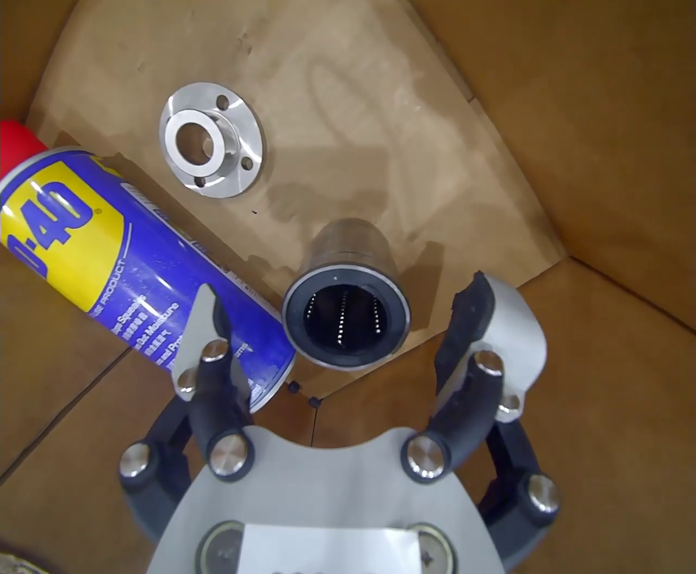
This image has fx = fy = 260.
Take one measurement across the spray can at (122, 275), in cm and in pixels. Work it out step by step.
Actual size ~ 5.8 cm
Edges: (90, 315), (168, 221)
Size in the image = sqrt((168 - 90)**2 + (315 - 221)**2) = 122 px
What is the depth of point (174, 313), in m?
0.121
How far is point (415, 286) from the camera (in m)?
0.169
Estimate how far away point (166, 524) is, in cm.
5.6
